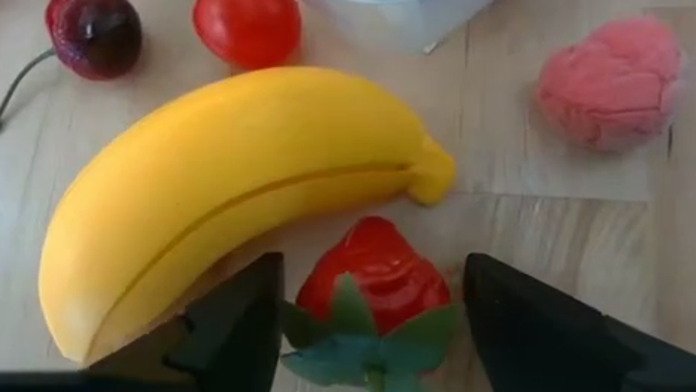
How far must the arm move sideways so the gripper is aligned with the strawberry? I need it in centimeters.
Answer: 0.2 centimetres to the left or so.
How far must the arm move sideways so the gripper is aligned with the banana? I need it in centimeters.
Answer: 3.0 centimetres to the left or so.
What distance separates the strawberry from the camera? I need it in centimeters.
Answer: I'd estimate 9.5 centimetres.
